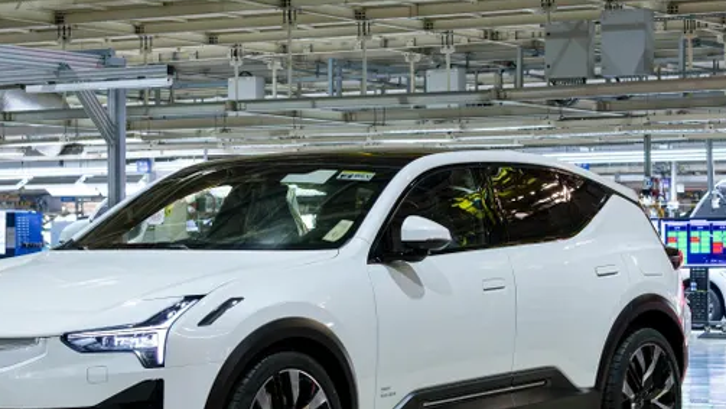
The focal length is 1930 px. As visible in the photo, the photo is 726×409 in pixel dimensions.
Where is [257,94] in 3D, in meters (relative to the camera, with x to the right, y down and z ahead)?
(-1.44, -1.50, 26.69)

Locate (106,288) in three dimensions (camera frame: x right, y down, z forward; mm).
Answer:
(-963, 316, 7312)

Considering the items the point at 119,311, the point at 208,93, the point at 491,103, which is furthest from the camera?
the point at 208,93

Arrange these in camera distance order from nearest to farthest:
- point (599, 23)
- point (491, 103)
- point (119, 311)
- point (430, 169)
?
point (119, 311), point (430, 169), point (599, 23), point (491, 103)

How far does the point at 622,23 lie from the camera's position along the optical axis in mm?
21087

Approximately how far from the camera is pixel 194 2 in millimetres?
23142

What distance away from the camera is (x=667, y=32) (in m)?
25.1

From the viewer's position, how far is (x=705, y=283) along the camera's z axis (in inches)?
1142

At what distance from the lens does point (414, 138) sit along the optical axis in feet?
114

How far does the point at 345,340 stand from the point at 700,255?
2204 cm

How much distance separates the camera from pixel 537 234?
883 cm

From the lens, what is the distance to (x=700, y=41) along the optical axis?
95.8ft

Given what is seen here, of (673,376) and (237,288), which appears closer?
(237,288)

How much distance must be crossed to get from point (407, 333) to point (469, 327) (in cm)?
42

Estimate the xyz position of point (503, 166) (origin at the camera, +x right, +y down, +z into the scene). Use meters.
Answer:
(0.65, -0.17, 8.91)

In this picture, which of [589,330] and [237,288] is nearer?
[237,288]

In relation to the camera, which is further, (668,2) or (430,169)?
(668,2)

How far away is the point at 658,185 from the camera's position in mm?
38046

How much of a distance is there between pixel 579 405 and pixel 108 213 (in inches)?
92.6

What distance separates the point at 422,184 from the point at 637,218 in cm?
174

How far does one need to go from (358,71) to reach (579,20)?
11.8m

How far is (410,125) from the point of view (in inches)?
1212

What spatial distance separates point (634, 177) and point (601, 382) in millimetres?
37520
